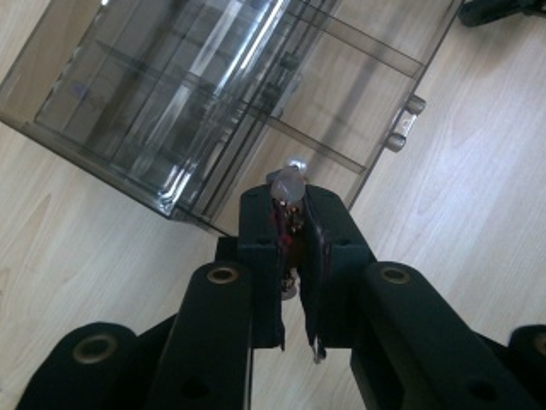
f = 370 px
the spot at pixel [524, 60] observed depth: 30 cm.
distance from camera to the spot at pixel [406, 188]: 30 cm.
the spot at pixel [65, 313] to the spot at pixel [104, 311] dist: 3 cm.
the spot at pixel [464, 262] vs the spot at pixel [52, 65] closest: The spot at pixel [52, 65].
range to the spot at pixel [104, 311]: 30 cm.
the spot at pixel [65, 313] camera distance: 30 cm.
lens-to-spot at pixel [434, 35] distance: 31 cm.
